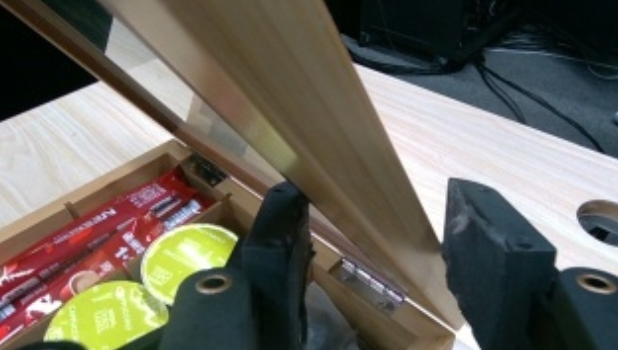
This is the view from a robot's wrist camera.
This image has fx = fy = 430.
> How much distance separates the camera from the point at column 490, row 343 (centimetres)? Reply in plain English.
The point at column 490, row 343 sits 7.4 centimetres from the camera.
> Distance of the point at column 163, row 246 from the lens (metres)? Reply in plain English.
Measured from the camera, the point at column 163, row 246 is 0.232 metres away.
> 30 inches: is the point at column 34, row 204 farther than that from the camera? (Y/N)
N
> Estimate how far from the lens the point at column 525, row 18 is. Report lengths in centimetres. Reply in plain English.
The point at column 525, row 18 is at a depth of 199.8 centimetres.
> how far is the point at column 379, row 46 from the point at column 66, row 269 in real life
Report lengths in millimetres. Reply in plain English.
The estimated distance from the point at column 379, row 46 to the point at column 66, row 269 is 1741 millimetres.
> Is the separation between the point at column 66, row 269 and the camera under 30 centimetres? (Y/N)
Y
